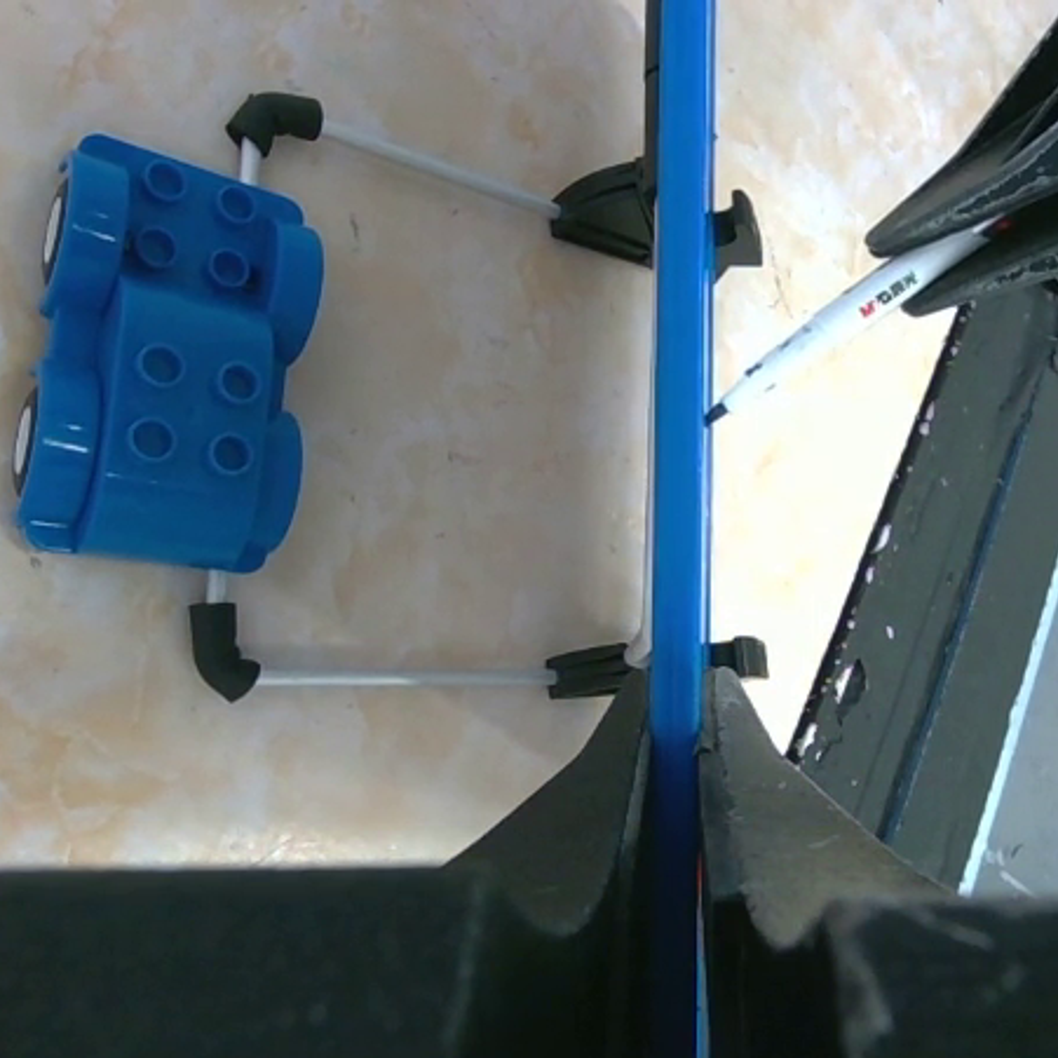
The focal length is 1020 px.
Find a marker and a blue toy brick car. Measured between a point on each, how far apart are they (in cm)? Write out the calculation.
Marker: at (887, 287), depth ≈ 23.6 cm
Blue toy brick car: at (184, 256), depth ≈ 23.1 cm
Difference in the image plane ≈ 16.2 cm
Depth difference = 23.6 - 23.1 = 0.5 cm
Straight-line distance = √(difference in the image plane² + depth difference²) = √(16.2² + 0.5²) = 16.2 cm
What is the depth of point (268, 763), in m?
0.261
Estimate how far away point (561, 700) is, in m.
0.320
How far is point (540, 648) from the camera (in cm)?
31.6
